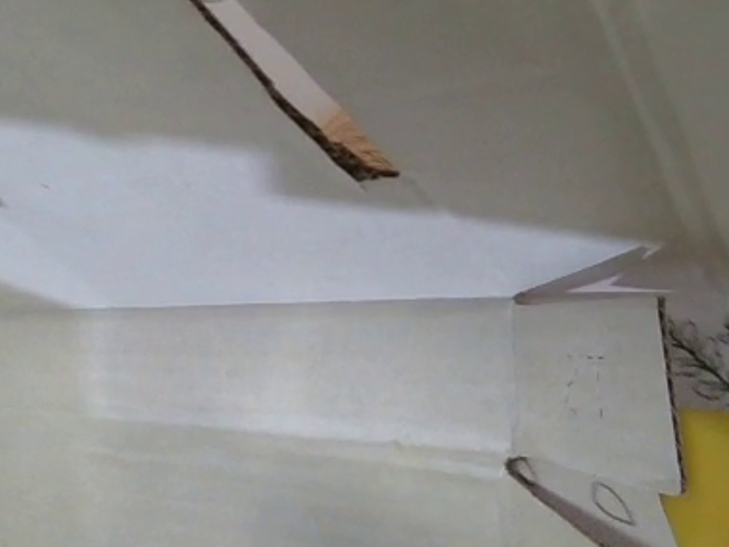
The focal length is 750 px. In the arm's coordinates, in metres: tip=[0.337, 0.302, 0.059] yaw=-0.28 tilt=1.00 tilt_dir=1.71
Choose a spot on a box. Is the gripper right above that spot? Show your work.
Box: at (252, 359)
Spot straight below the gripper: (440, 466)
Error right in the picture ≈ -0.039 m
Error up in the picture ≈ 0.022 m
Picture right, in the arm's axes = (cos(yaw), sin(yaw)) = (cos(-0.28), sin(-0.28)) = (0.961, -0.276)
Picture up, in the arm's axes = (-sin(yaw), cos(yaw)) = (0.276, 0.961)
Move = error right * picture right + error up * picture up = -0.039 * (0.961, -0.276) + 0.022 * (0.276, 0.961) = (-0.031, 0.032) m
Goal = tip + move = (0.337, 0.302) + (-0.031, 0.032) = (0.306, 0.334) m
Length of the move = sqrt((-0.031)^2 + 0.032^2) = 0.045 m
Lined up (within 0.02 m)? 0.045 >= 0.02, so no
